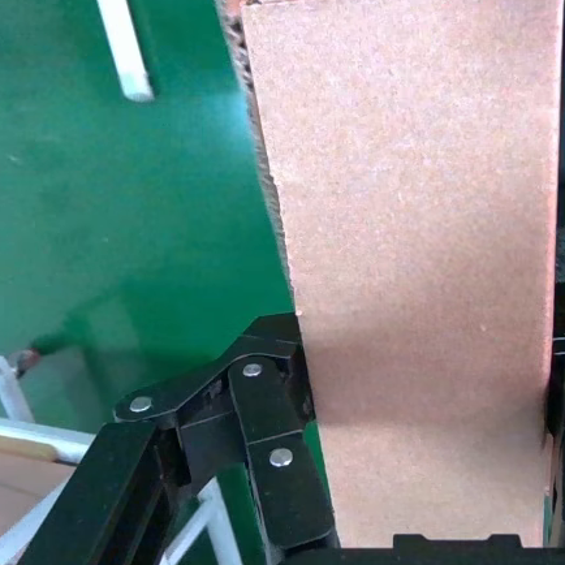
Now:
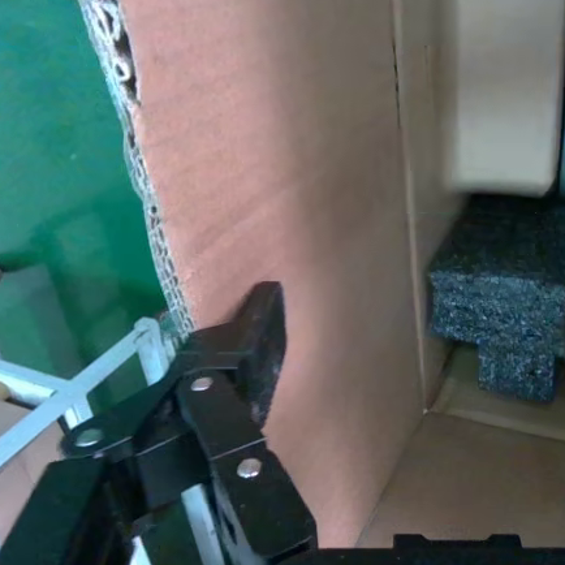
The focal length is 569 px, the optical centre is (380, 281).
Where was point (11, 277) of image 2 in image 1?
[47, 360]
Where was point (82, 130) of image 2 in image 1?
[114, 216]
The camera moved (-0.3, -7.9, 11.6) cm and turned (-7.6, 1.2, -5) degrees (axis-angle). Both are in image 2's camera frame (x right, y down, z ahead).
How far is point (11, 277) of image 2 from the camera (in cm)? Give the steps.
Match in image 1: (47, 360)
Lens distortion: small
Without the rotation = (47, 360) rotated by (7.6, -1.2, 5) degrees = (31, 255)
Disparity in y = 255 - 277 = -22 px
Pixels from centre = 255 - 281 = -26 px
Depth = (focal length * move down - pixels from centre * move ahead) / disparity = (569 * (-7.9) - (-26) * 11.6) / (-22) = (-4495.1 - (-301.6)) / (-22) = -4193.5 / (-22) = 190.6 cm
